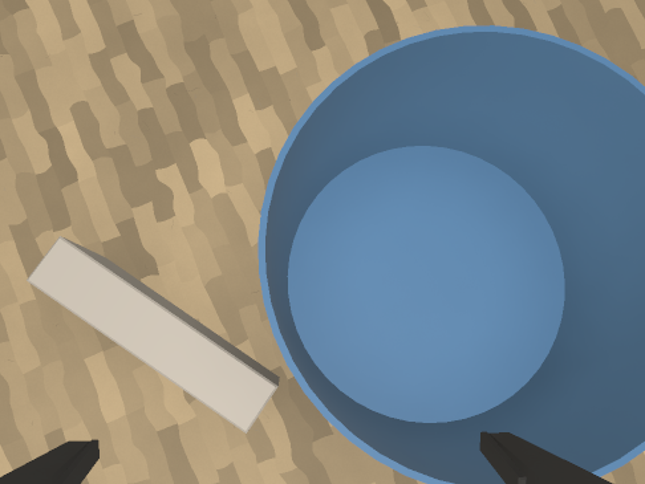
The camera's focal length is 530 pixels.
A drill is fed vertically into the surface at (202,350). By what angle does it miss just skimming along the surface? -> 90 deg.
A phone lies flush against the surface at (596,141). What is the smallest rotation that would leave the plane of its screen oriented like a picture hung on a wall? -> 3 deg.
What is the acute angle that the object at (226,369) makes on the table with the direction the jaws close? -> 35 deg.
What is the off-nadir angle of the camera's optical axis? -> 12 deg.
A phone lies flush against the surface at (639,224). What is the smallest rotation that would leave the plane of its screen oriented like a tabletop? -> 86 deg.
